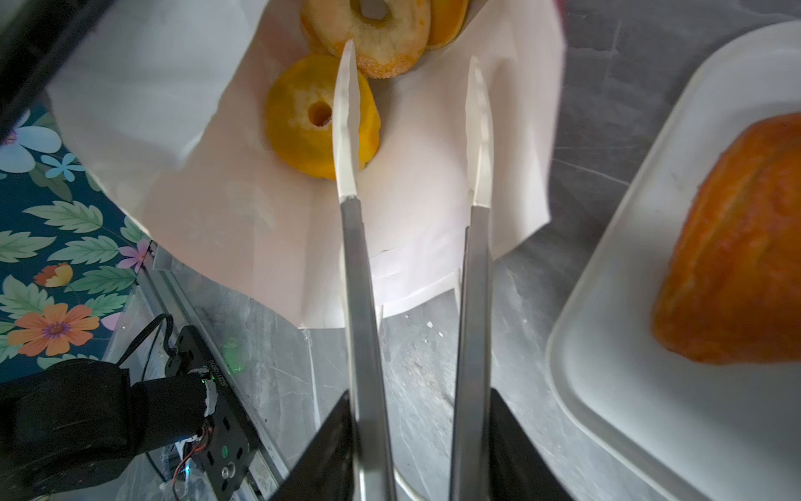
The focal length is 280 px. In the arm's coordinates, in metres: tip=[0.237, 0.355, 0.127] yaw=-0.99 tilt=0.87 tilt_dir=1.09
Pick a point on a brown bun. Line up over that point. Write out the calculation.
Brown bun: pixel (737, 243)
Spot straight below the gripper: (416, 402)
Offset right in the picture: about 0.114 m
Offset up in the picture: about 0.055 m
Picture right, in the arm's axes = (cos(yaw), sin(yaw)) = (cos(-0.99), sin(-0.99)) = (0.549, -0.836)
Picture up, in the arm's axes = (-sin(yaw), cos(yaw)) = (0.836, 0.549)
Move = offset right * picture right + offset up * picture up = 0.114 * (0.549, -0.836) + 0.055 * (0.836, 0.549) = (0.109, -0.065) m
Goal = tip + move = (0.237, 0.355) + (0.109, -0.065) = (0.346, 0.290) m
Length of the move = sqrt(0.109^2 + (-0.065)^2) = 0.127 m
Already lined up (within 0.02 m)? 0.127 >= 0.02, so no
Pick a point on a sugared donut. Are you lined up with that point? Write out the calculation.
Sugared donut: pixel (391, 42)
Spot straight below the gripper: (416, 402)
Offset right in the picture: about -0.029 m
Offset up in the picture: about 0.178 m
Picture right, in the arm's axes = (cos(yaw), sin(yaw)) = (cos(-0.99), sin(-0.99)) = (0.549, -0.836)
Picture up, in the arm's axes = (-sin(yaw), cos(yaw)) = (0.836, 0.549)
Move = offset right * picture right + offset up * picture up = -0.029 * (0.549, -0.836) + 0.178 * (0.836, 0.549) = (0.133, 0.122) m
Goal = tip + move = (0.237, 0.355) + (0.133, 0.122) = (0.370, 0.477) m
Length of the move = sqrt(0.133^2 + 0.122^2) = 0.180 m
Lined up (within 0.02 m)? 0.180 >= 0.02, so no
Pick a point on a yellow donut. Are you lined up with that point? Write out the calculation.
Yellow donut: pixel (299, 130)
Spot straight below the gripper: (416, 402)
Offset right in the picture: about -0.089 m
Offset up in the picture: about 0.134 m
Picture right, in the arm's axes = (cos(yaw), sin(yaw)) = (cos(-0.99), sin(-0.99)) = (0.549, -0.836)
Picture up, in the arm's axes = (-sin(yaw), cos(yaw)) = (0.836, 0.549)
Move = offset right * picture right + offset up * picture up = -0.089 * (0.549, -0.836) + 0.134 * (0.836, 0.549) = (0.063, 0.148) m
Goal = tip + move = (0.237, 0.355) + (0.063, 0.148) = (0.300, 0.503) m
Length of the move = sqrt(0.063^2 + 0.148^2) = 0.161 m
Lined up (within 0.02 m)? 0.161 >= 0.02, so no
